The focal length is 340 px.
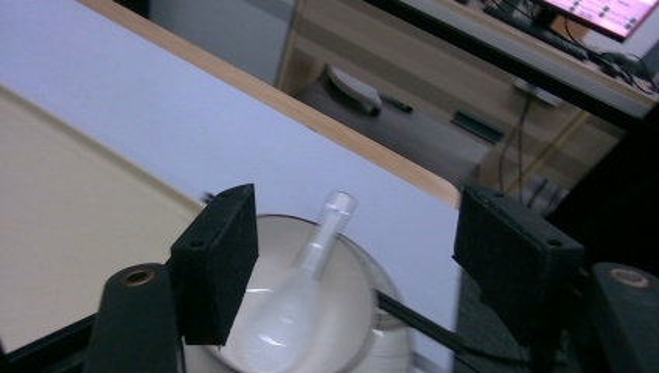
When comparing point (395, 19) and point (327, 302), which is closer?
point (327, 302)

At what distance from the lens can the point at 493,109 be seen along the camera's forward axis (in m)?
1.289

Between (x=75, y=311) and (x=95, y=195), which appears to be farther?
(x=95, y=195)

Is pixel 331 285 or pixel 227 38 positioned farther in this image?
pixel 227 38

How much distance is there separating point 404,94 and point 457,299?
121.5cm

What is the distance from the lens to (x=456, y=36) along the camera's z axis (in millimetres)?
972

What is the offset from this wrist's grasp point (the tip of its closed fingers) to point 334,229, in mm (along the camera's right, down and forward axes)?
(-5, 24, 129)

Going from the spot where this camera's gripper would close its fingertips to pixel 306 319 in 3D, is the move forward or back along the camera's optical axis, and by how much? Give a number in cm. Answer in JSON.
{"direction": "forward", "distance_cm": 10.8}

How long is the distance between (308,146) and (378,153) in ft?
0.440

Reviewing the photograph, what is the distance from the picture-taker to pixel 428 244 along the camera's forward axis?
1.252 ft

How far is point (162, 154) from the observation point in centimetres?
34.8

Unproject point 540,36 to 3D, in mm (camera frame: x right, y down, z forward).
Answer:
(769, -545, 1221)

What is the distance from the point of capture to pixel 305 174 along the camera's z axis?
0.401 metres

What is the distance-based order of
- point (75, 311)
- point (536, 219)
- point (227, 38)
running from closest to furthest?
1. point (536, 219)
2. point (75, 311)
3. point (227, 38)

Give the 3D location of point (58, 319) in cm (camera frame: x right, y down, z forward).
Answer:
(-17.0, 8.4, 21.0)

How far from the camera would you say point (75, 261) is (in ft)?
0.785

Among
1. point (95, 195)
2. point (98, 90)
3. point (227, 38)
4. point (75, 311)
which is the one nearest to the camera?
point (75, 311)

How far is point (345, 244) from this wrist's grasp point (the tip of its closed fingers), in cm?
13.4

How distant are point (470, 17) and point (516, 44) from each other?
0.551 ft

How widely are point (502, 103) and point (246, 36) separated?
3.686ft

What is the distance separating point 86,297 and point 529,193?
160.6 cm

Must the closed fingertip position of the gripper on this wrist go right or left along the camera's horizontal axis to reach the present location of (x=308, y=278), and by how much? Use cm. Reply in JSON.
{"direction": "left", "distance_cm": 2.3}

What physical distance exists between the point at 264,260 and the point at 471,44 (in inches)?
38.54

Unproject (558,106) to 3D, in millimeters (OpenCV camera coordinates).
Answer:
(810, -281, 1182)

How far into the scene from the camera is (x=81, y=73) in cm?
40.2

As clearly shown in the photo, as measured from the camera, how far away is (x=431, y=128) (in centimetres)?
208.4

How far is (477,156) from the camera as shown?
201.6 centimetres
